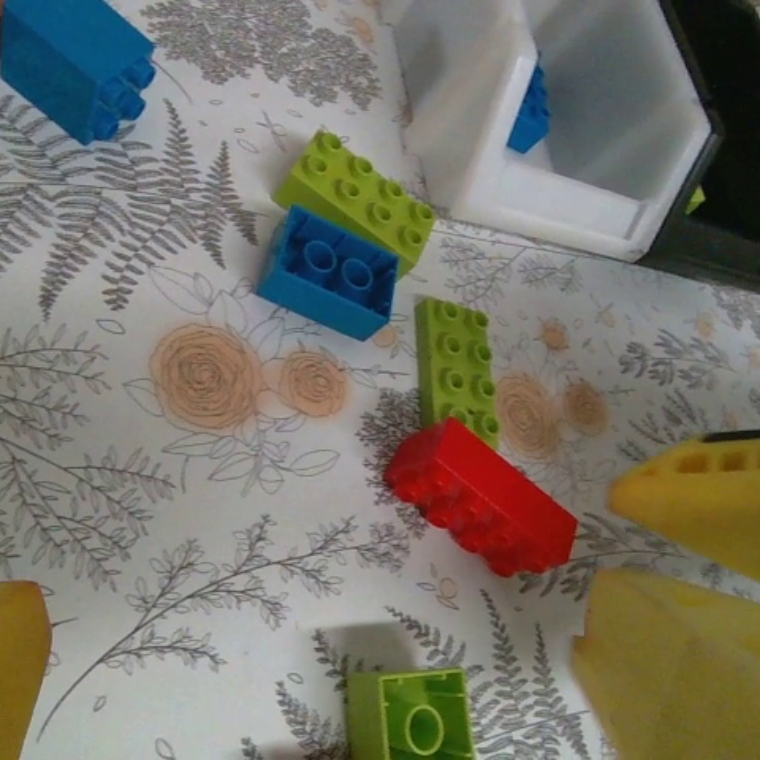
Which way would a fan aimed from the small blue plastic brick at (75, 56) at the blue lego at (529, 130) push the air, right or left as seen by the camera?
right
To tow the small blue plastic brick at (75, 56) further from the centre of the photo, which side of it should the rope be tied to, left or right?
left
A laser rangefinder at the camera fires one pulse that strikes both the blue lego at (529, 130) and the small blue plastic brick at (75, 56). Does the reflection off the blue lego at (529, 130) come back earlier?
no
